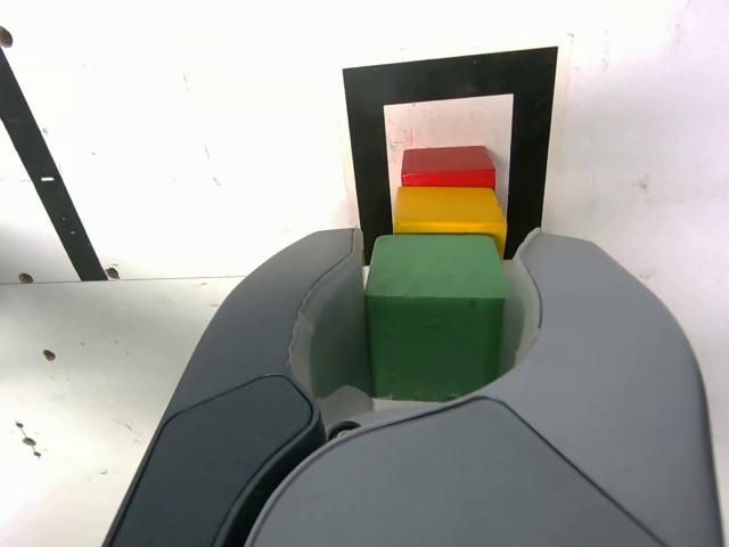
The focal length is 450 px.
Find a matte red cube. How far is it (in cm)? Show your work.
Location: (457, 165)
Edge pixels: (403, 164), (495, 168)
Apparent span = √((495 - 403)² + (168 - 164)²) = 92 px
Physical span ≈ 4.2 cm
Distance = focal length · physical span / apparent span = 450 · 4.2 / 92 = 20.5 cm
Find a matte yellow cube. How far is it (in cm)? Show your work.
Location: (424, 210)
Edge pixels: (397, 201), (506, 224)
Apparent span = √((506 - 397)² + (224 - 201)²) = 111 px
Physical span ≈ 4.5 cm
Distance = focal length · physical span / apparent span = 450 · 4.5 / 111 = 18.2 cm
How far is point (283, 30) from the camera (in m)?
0.204
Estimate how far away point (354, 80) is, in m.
0.212
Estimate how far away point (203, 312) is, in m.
0.292
